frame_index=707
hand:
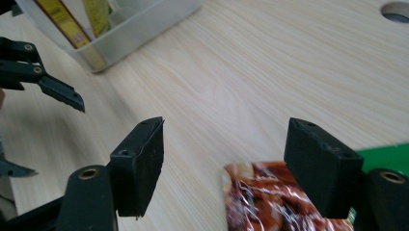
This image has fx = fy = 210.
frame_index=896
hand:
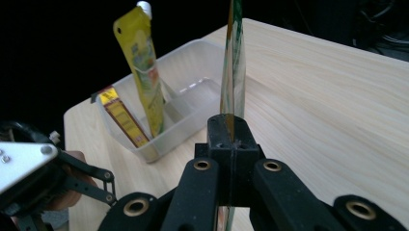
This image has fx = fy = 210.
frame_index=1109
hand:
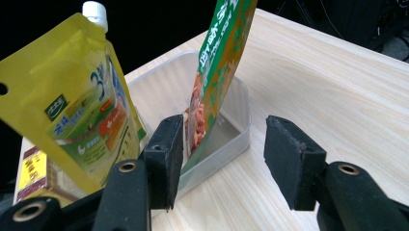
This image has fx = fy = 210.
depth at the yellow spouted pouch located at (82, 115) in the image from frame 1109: 161 millimetres
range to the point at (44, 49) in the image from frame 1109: 131 millimetres
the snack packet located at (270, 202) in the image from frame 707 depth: 174 millimetres
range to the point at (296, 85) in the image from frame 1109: 326 millimetres
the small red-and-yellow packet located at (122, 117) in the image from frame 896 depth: 288 millimetres
